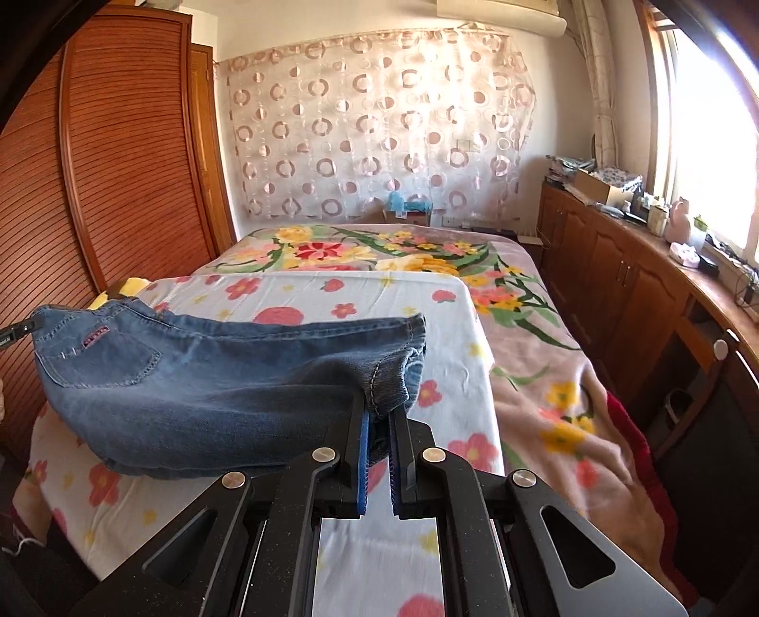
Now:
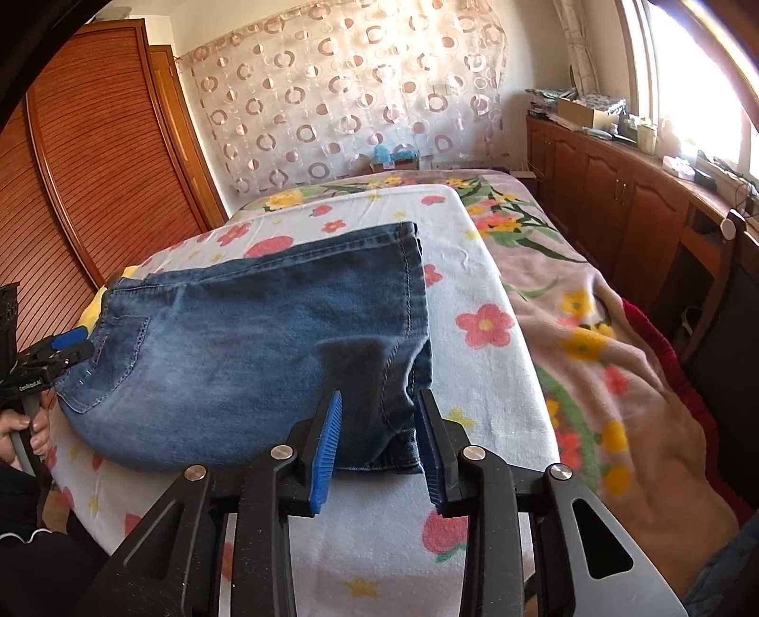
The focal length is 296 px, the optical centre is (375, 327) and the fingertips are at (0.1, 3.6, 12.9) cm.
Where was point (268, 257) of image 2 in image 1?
[284, 328]
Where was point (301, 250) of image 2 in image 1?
[318, 327]
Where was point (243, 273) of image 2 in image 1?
[260, 339]
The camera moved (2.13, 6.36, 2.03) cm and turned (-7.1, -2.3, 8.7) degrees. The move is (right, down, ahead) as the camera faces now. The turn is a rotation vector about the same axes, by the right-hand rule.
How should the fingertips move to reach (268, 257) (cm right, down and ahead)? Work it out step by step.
Same point in image 1: (284, 328)
Lens distortion: too large to triangulate
Depth ≈ 28.3 cm
Right of the camera ≈ -11.0 cm
Down from the camera ≈ -7.1 cm
Offset = (right, down, depth) - fingertips = (-11.0, -7.1, 28.3) - (0.1, 3.6, 12.9) = (-11.1, -10.7, 15.4) cm
Would the fingertips close on that exact spot? no
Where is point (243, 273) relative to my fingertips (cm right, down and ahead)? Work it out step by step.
Same point in image 1: (260, 339)
Lens distortion: too large to triangulate
Depth ≈ 27.8 cm
Right of the camera ≈ -13.6 cm
Down from the camera ≈ -5.5 cm
Offset = (right, down, depth) - fingertips = (-13.6, -5.5, 27.8) - (0.1, 3.6, 12.9) = (-13.7, -9.1, 14.9) cm
Would the fingertips close on that exact spot? no
